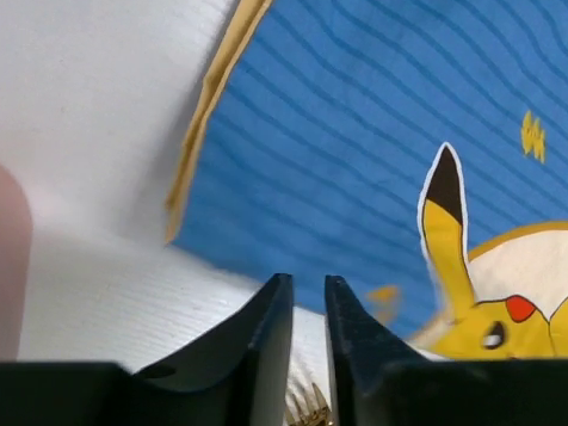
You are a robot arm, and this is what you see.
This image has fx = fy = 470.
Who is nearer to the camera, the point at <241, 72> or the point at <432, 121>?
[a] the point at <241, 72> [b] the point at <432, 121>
[a] the point at <241, 72>
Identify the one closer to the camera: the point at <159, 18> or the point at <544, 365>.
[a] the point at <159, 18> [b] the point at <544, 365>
[b] the point at <544, 365>
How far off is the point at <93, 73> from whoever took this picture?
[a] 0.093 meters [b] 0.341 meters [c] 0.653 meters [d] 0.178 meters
[d] 0.178 meters
